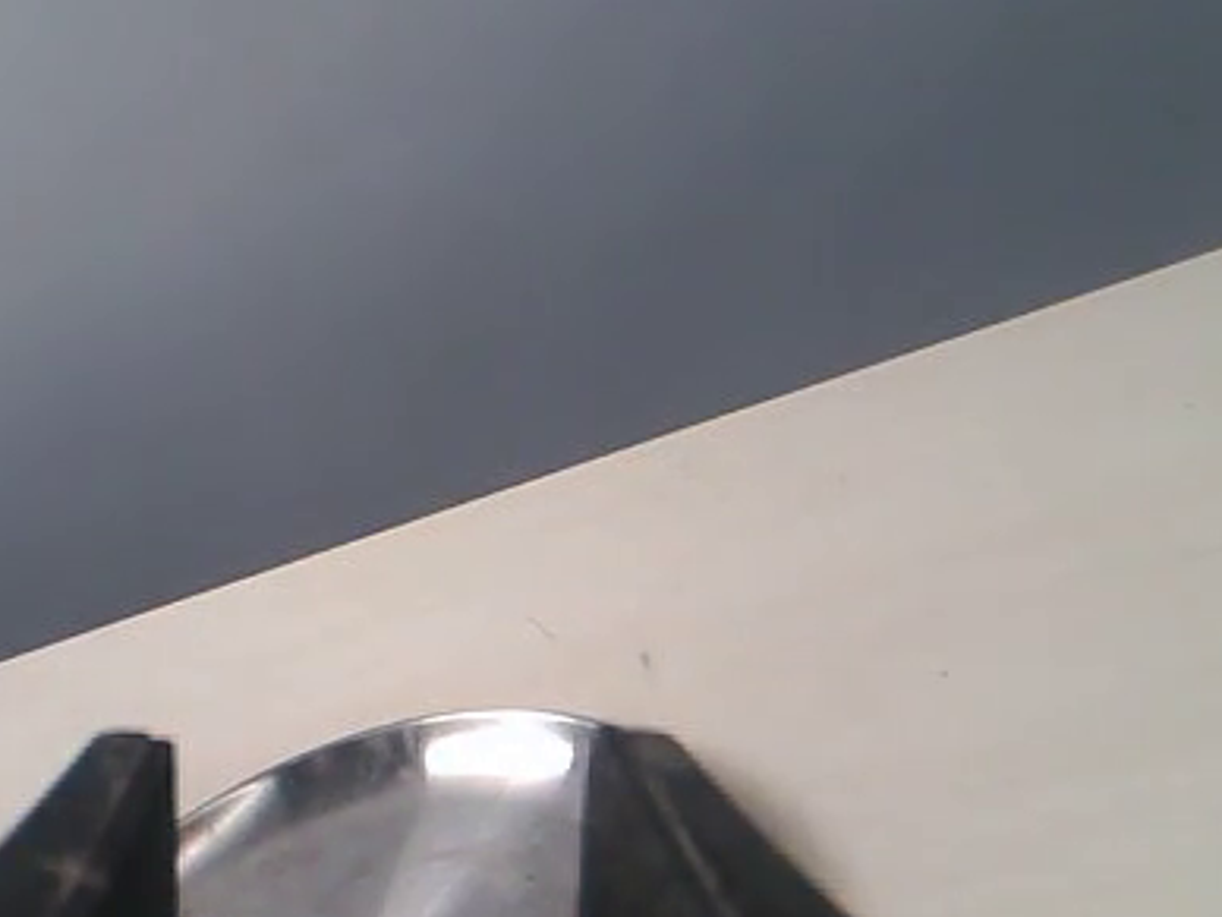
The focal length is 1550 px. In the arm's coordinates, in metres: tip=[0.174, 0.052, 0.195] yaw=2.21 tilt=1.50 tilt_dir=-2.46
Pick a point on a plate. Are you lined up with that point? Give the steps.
Plate: at (388, 871)
Spot straight below the gripper: below the image
Error right in the image ≈ -0.106 m
Error up in the image ≈ 0.301 m
Image right, in the arm's axes = (cos(yaw), sin(yaw)) = (cos(2.21), sin(2.21)) = (-0.597, 0.803)
Image up, in the arm's axes = (-sin(yaw), cos(yaw)) = (-0.803, -0.597)
Move = error right * image right + error up * image up = -0.106 * (-0.597, 0.803) + 0.301 * (-0.803, -0.597) = (-0.178, -0.265) m
Goal = tip + move = (0.174, 0.052) + (-0.178, -0.265) = (-0.004, -0.213) m
Distance to move = sqrt((-0.178)^2 + (-0.265)^2) = 0.319 m
Lined up (within 0.02 m)? 0.319 >= 0.02, so no
